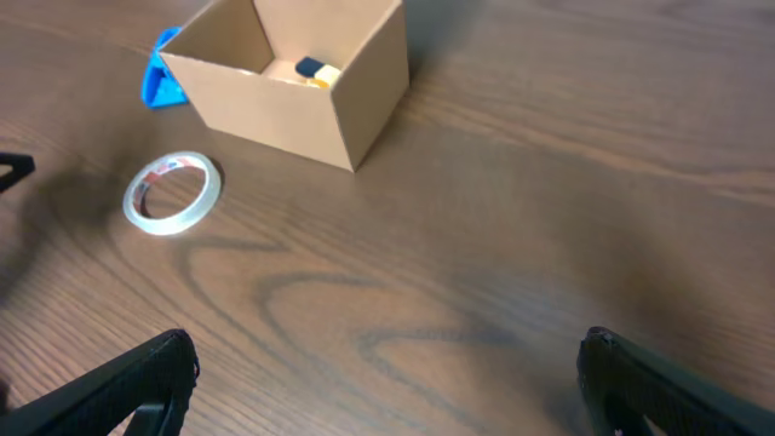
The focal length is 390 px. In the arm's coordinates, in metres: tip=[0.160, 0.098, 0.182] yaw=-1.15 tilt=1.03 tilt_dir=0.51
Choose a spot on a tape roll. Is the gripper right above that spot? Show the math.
Tape roll: at (184, 159)
Spot straight below the gripper: (425, 435)
Gap right in the picture ≈ -0.235 m
Gap up in the picture ≈ 0.248 m
Picture right, in the arm's axes = (cos(yaw), sin(yaw)) = (cos(-1.15), sin(-1.15)) = (0.408, -0.913)
Picture up, in the arm's axes = (-sin(yaw), cos(yaw)) = (0.913, 0.408)
Move = gap right * picture right + gap up * picture up = -0.235 * (0.408, -0.913) + 0.248 * (0.913, 0.408) = (0.131, 0.316) m
Target = tip + move = (0.160, 0.098) + (0.131, 0.316) = (0.291, 0.414) m
Length of the move = sqrt(0.131^2 + 0.316^2) = 0.342 m
Lined up (within 0.02 m)? 0.342 >= 0.02, so no
